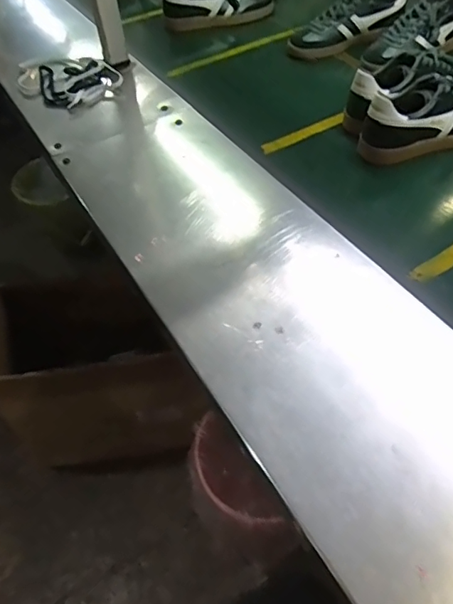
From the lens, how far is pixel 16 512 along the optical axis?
3.638 ft

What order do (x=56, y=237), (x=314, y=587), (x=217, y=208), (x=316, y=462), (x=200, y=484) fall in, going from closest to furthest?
(x=316, y=462) → (x=314, y=587) → (x=217, y=208) → (x=200, y=484) → (x=56, y=237)

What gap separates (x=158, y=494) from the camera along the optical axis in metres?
1.115

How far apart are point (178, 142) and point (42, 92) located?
1.186 feet

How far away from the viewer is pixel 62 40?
8.069ft

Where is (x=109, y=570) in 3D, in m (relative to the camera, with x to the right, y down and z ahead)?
(-0.234, 0.537, 1.001)

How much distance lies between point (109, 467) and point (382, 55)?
1.031 metres

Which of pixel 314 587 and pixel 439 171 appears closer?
pixel 314 587

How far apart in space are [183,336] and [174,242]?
0.159 meters

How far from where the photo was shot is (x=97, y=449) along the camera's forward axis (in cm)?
108.7

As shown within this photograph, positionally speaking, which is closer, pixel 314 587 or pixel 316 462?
pixel 316 462

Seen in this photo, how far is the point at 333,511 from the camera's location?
44.3 cm

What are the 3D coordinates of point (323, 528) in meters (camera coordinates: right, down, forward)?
(0.085, 0.200, 0.439)

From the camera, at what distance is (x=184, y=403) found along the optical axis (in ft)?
3.439

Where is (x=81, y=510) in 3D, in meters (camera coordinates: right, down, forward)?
(-0.321, 0.460, 1.101)

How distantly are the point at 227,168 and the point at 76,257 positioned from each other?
991mm

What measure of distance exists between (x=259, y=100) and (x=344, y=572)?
1.013m

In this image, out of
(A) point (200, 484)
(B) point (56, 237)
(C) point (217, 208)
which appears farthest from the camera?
(B) point (56, 237)

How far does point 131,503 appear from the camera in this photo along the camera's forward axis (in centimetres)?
110.7

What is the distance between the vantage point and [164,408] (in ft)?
3.419

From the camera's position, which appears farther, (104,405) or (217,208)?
(104,405)

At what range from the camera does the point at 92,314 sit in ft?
4.316

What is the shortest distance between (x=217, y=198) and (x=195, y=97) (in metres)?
0.469
